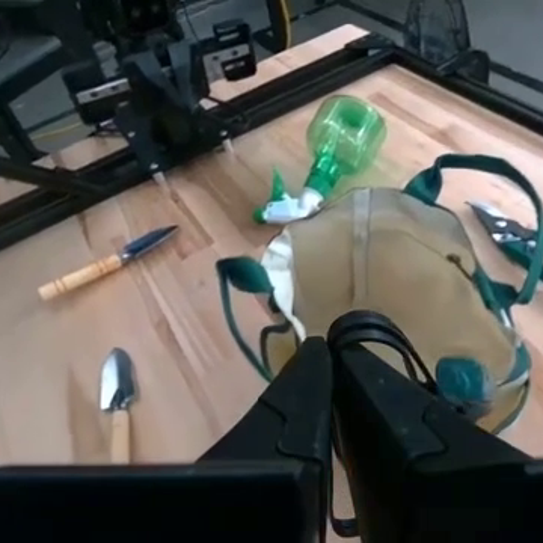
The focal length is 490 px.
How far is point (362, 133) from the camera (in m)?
0.564
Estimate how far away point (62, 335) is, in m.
0.523
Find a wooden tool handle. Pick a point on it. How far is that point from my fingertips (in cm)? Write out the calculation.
Where the fingertips would meet: at (338, 356), depth ≈ 10.9 cm
Wooden tool handle: at (95, 270), depth ≈ 56.1 cm
Forward = object depth − fingertip depth = 56.1 − 10.9 = 45.2 cm
Right of the fingertips ≈ -23.6 cm
Down from the fingertips ≈ -2.1 cm
Distance = √(forward² + right² + down²) = √(45.2² + (-23.6)² + (-2.1)²) = 51.0 cm
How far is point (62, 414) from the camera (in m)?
0.458
